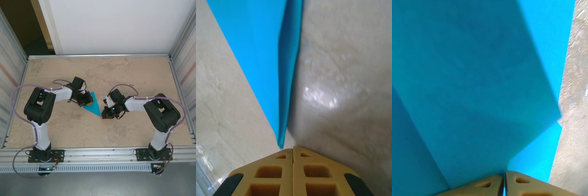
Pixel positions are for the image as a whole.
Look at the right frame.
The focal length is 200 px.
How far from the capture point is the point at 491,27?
2.42 inches

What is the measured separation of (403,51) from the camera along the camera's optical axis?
0.051m

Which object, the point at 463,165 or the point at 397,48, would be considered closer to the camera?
the point at 397,48

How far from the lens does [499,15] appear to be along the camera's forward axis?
6.1 cm

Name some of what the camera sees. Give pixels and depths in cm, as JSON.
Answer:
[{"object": "paper plane", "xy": [464, 77], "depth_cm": 6.2}]

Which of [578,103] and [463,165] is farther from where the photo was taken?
[578,103]

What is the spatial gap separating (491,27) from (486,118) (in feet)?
0.099

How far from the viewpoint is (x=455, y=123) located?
0.215 feet

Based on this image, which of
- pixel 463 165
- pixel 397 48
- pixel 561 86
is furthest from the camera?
pixel 561 86

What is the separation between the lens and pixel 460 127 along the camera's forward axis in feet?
0.220

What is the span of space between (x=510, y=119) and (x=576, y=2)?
0.054m

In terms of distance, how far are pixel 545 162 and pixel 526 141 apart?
0.090ft

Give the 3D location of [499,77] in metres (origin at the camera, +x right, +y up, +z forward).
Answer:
(0.003, 0.007, 0.070)

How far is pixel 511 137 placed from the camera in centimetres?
8.3

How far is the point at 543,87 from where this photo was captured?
0.279ft

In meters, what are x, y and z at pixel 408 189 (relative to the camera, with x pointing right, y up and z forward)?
(-0.025, -0.029, 0.062)

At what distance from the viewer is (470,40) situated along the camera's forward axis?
5.9cm

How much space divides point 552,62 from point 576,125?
0.051 m
